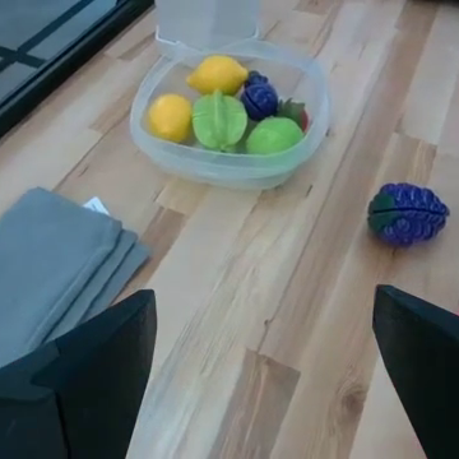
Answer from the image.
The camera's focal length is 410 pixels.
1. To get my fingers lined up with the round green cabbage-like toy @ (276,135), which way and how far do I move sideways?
3.2 centimetres right
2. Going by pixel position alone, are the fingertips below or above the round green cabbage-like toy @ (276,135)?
below
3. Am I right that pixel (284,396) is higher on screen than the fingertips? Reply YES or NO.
NO
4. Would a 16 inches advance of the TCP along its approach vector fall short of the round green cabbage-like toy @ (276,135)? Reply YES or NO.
NO
